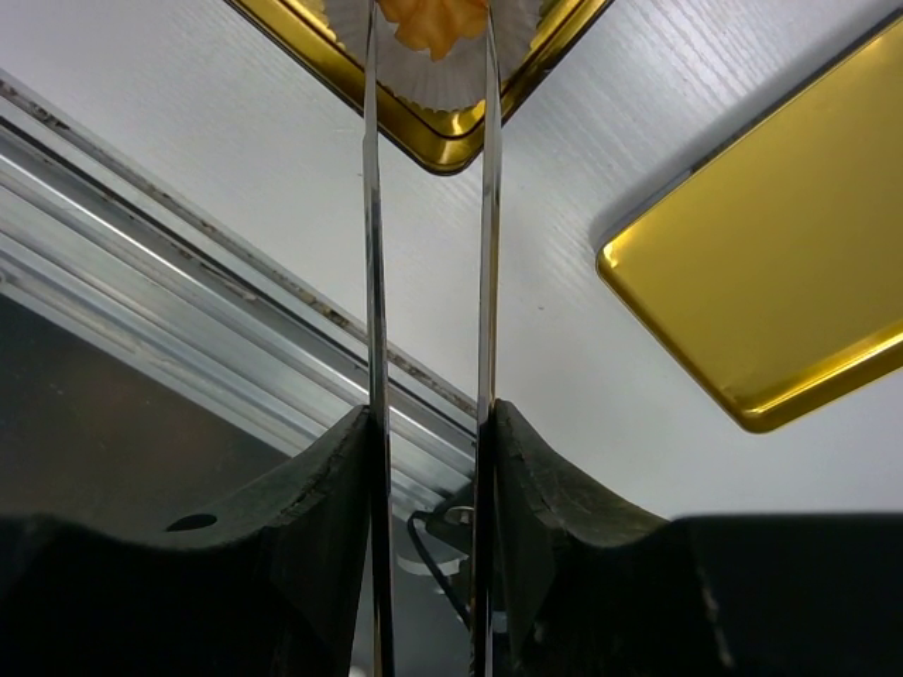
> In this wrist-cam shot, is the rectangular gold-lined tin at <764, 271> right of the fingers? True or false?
true
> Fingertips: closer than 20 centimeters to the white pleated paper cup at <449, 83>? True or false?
true
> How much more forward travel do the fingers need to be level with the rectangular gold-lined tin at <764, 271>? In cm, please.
13.6 centimeters.
